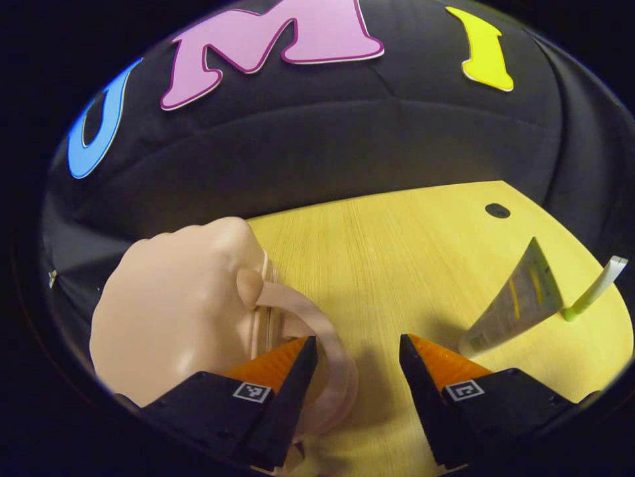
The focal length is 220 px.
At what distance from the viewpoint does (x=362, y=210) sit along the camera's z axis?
39.6 centimetres

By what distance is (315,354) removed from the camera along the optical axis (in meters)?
0.123

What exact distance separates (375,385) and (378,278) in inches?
6.12

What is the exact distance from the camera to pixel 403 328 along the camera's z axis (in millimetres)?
200

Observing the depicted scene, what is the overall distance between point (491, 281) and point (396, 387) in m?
0.201

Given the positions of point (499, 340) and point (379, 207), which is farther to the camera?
point (379, 207)

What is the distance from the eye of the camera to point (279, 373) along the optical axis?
87 mm

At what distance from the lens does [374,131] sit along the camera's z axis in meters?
0.298

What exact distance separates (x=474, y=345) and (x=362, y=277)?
0.173 meters

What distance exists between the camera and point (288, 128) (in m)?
0.301

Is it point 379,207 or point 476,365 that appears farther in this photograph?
point 379,207

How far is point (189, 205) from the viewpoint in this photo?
379mm

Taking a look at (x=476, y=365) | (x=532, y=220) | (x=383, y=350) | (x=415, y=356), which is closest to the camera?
(x=476, y=365)

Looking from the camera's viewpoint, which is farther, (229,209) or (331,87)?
(229,209)

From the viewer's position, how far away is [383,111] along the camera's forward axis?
0.268 m

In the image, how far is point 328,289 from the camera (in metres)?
0.269

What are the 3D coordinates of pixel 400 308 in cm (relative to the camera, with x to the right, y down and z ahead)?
(9.5, 9.4, 22.2)

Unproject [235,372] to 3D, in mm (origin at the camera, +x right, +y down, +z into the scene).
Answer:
(-47, 77, 84)

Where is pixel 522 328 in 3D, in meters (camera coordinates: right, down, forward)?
(0.115, 0.061, 0.067)

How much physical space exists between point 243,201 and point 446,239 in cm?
38.2

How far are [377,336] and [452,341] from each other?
85 millimetres

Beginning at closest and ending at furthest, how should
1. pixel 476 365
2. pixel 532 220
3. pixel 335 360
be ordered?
pixel 476 365
pixel 335 360
pixel 532 220

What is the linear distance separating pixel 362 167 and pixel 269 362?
14.09 inches
